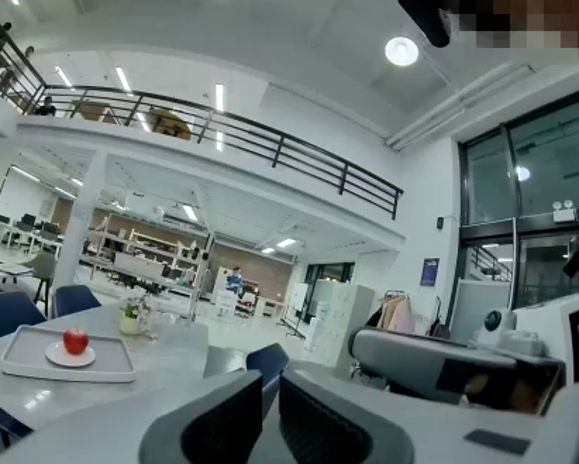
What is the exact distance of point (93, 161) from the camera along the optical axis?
238.8 centimetres

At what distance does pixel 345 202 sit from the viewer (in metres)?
3.422

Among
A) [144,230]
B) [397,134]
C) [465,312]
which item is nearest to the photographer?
[465,312]

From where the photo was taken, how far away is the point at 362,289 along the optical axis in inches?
149.65

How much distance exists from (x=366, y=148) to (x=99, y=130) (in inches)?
184.20

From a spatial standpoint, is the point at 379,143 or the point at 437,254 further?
the point at 379,143

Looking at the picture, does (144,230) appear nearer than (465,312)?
No

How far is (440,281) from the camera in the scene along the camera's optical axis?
2.712 metres

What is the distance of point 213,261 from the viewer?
7.283 meters

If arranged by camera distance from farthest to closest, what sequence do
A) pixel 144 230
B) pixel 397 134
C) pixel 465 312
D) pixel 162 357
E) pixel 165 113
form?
pixel 144 230 > pixel 397 134 > pixel 165 113 > pixel 465 312 > pixel 162 357

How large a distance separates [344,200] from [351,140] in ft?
4.993

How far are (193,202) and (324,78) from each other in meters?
3.786

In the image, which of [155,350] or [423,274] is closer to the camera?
[155,350]

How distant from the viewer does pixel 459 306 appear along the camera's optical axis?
8.296 ft

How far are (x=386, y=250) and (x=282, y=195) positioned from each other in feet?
7.725

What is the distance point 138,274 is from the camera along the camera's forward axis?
2436 millimetres

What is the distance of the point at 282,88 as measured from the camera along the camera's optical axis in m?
3.863

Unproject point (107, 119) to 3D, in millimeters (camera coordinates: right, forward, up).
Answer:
(-3104, 2849, 2146)

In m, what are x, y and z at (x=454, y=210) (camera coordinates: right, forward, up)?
(2.555, 2.920, 0.407)

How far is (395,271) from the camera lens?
11.961ft

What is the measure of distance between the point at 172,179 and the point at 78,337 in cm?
398.2

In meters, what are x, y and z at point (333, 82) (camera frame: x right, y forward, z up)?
(0.877, 3.830, 2.945)

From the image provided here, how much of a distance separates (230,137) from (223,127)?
8.83 inches
